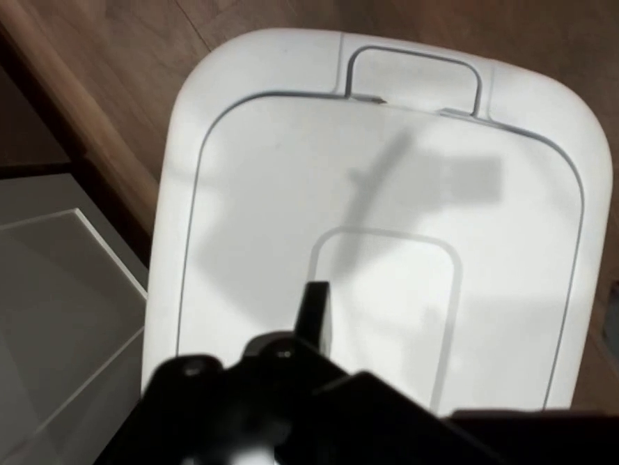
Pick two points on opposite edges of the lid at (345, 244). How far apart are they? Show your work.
True span ~ 26.0 cm
Opposite edges: (191, 216), (568, 285)
Span in the image = sqrt((568 - 191)**2 + (285 - 216)**2) = 383 px
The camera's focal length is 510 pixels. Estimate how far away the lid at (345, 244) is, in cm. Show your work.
Distance from the camera = focal length * true span / span in the image = 510 * 26.0 / 383 = 34.6 cm
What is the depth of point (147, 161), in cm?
87.8
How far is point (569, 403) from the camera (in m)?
0.39
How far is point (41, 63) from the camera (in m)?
0.83
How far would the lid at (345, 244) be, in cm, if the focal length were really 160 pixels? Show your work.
Distance from the camera = focal length * true span / span in the image = 160 * 26.0 / 383 = 10.9 cm
